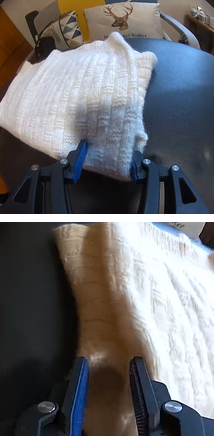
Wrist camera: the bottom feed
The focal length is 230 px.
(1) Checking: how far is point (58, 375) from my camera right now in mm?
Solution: 149
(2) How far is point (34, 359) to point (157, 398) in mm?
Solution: 90
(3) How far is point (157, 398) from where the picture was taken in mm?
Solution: 90
